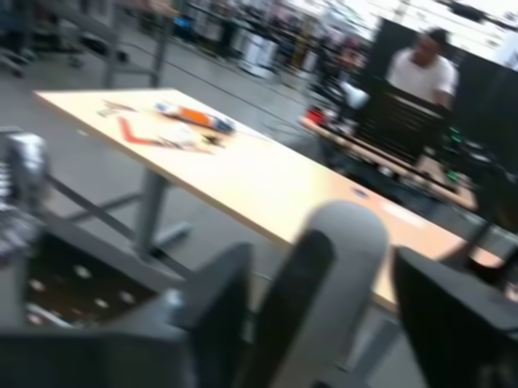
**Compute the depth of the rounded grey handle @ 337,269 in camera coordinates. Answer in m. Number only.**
0.09

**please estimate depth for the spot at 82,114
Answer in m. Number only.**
1.25

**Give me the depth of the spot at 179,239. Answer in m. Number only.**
1.96

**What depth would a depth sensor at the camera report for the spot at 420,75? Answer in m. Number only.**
2.05

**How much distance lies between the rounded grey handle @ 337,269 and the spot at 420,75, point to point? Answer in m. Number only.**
2.32

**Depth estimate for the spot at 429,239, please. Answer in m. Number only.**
1.26

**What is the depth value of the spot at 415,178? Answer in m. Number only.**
2.04

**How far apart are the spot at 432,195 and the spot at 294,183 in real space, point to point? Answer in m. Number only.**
1.18

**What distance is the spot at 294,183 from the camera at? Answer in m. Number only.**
1.31

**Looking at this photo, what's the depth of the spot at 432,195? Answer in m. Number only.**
2.04

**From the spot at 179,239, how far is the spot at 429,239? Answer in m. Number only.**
1.29

